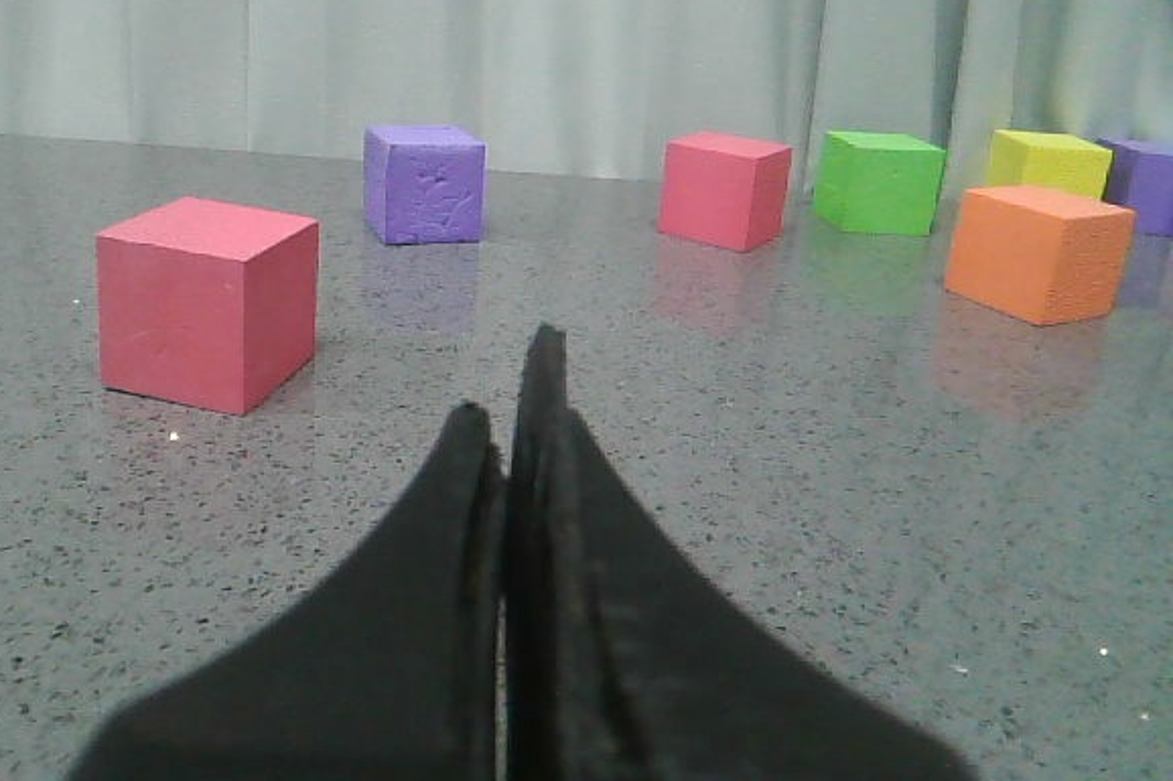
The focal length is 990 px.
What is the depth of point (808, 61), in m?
0.769
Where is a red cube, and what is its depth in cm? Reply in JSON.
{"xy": [205, 280], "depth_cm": 35.4}
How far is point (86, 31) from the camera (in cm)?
76.8
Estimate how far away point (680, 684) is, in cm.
6.5
